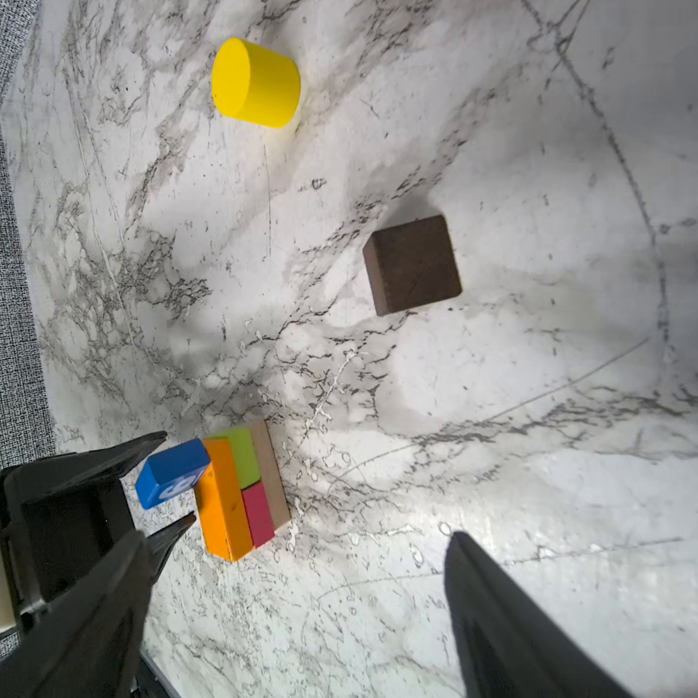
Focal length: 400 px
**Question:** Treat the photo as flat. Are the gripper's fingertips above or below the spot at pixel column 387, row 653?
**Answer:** above

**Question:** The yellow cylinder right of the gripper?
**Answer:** no

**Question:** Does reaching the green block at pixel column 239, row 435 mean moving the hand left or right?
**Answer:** left

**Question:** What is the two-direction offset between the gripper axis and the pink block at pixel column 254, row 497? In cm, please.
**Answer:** left by 2, down by 9

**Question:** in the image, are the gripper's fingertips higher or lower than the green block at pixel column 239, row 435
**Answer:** lower

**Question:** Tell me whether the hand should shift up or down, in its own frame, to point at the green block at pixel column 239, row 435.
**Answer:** down

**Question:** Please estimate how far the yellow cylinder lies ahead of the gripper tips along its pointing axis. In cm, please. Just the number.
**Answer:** 14

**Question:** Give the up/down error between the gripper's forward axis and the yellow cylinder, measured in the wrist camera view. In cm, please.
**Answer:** up by 10

